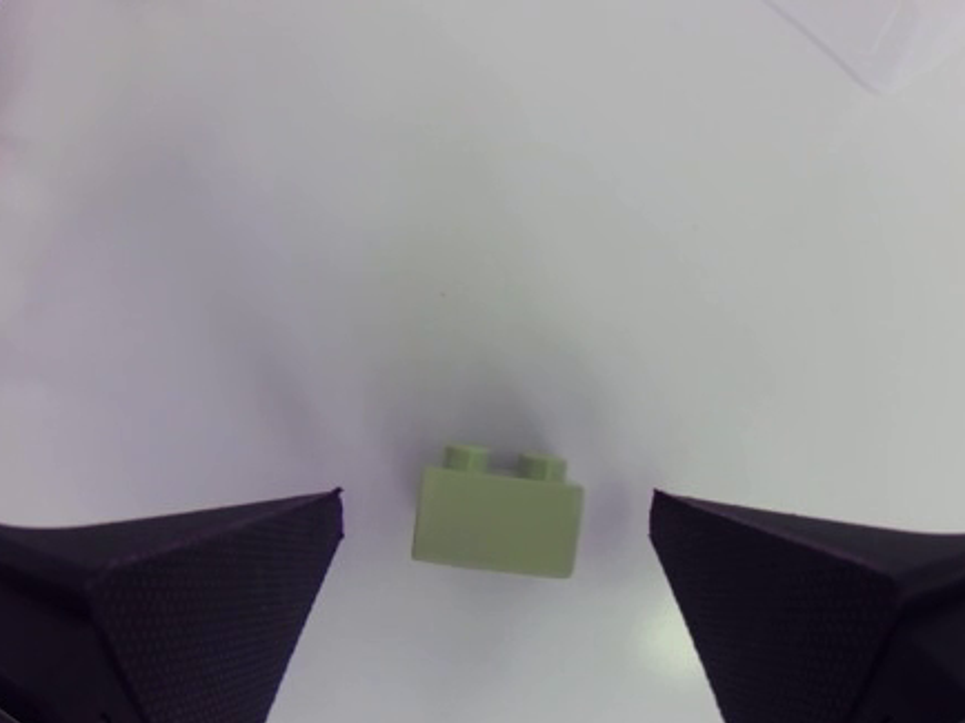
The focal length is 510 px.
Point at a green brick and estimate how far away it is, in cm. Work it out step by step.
Position in the image: (501, 521)
Edges: (420, 501), (579, 519)
Span in the image = sqrt((579 - 420)^2 + (519 - 501)^2) = 160 px
Real span ≈ 3.0 cm
Distance = focal length * real span / span in the image = 510 * 3.0 / 160 = 9.6 cm
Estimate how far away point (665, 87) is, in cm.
13.9
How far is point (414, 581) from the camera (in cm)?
12.2
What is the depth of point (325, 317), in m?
0.130
